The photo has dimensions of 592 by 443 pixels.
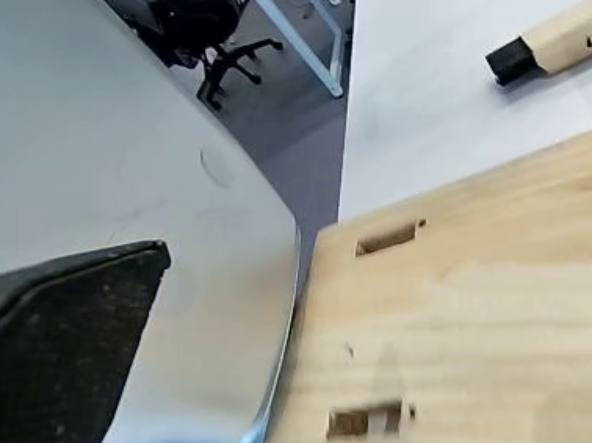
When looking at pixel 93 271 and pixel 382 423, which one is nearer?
pixel 93 271

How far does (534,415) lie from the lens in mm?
147

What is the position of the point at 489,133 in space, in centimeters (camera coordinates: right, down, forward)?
(12.1, -5.6, 28.4)

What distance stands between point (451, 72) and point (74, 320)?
1.137ft

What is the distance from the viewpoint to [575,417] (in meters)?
0.14

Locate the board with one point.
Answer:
(523, 315)

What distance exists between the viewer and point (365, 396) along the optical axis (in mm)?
200

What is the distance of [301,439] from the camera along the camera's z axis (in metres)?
0.21

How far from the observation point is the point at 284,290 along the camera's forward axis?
243 mm

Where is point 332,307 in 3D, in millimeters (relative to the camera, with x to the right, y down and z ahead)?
(19, 45, 250)

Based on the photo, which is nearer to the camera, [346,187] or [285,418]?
[285,418]

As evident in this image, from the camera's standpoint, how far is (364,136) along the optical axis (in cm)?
38.9

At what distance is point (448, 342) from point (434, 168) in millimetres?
146

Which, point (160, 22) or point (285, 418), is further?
point (160, 22)

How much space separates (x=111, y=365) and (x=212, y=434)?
13.2cm

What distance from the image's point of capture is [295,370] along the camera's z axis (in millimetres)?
238

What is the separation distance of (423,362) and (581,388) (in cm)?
6.3

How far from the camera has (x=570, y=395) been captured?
0.14 metres
